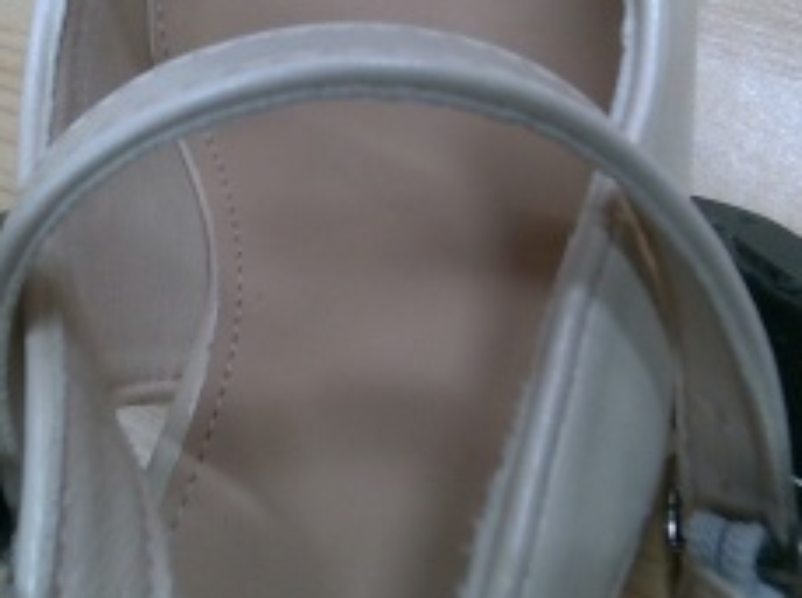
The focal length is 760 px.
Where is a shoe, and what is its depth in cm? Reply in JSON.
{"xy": [358, 281], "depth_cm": 10.1}
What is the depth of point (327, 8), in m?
0.100
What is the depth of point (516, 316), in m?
0.096
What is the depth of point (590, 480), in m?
0.070
